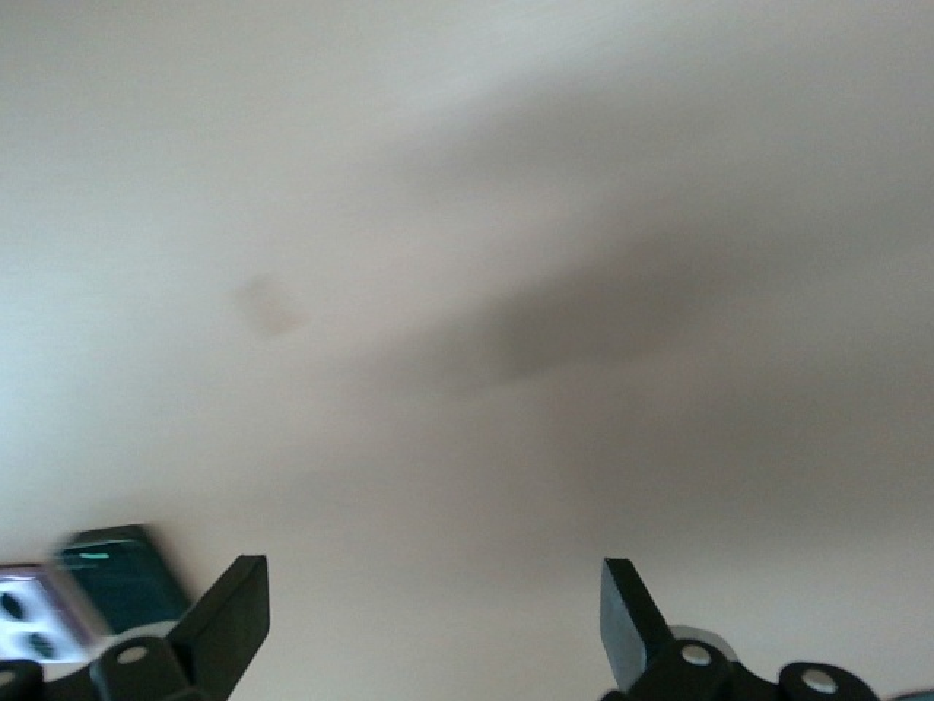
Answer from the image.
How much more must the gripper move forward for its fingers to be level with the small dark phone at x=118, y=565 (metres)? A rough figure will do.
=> 0.20m
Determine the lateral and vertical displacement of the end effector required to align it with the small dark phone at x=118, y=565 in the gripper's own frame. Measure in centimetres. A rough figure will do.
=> 22cm to the left, 9cm down
